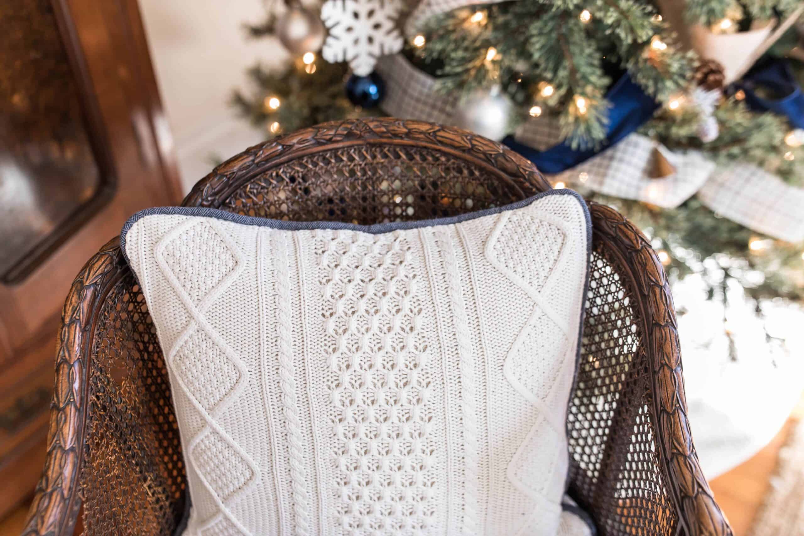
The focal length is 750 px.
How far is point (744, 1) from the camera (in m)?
1.06
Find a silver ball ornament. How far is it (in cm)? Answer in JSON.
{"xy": [485, 113], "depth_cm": 102.9}
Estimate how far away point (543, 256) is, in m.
0.76
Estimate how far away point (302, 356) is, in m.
0.74
